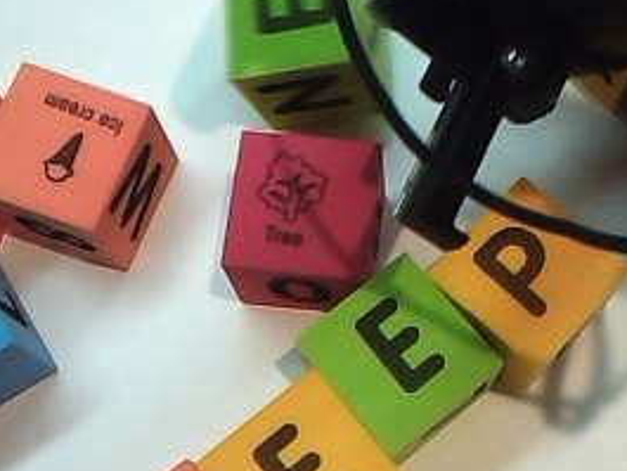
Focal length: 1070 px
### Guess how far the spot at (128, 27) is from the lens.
45.6 cm.

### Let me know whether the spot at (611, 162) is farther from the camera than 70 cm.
No.

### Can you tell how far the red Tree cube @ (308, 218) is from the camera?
37.1 cm.

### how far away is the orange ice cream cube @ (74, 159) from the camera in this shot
38.4 cm.

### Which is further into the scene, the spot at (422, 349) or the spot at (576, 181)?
The spot at (576, 181).

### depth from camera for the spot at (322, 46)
39.0 cm.

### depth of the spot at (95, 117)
38.8 cm.

